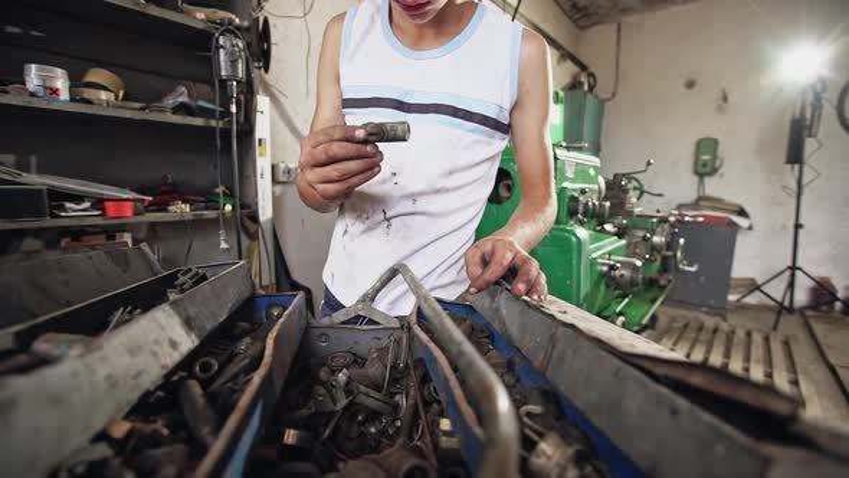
The black hose at (236, 179) less wide than 0.08 ft? Yes or no?
yes
How far off is the black hose at (236, 179) from whoever took this picture in feet? Digits only.
4
